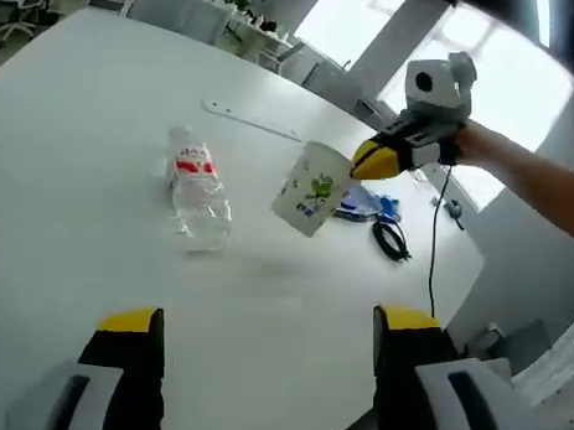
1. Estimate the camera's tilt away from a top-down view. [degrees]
57
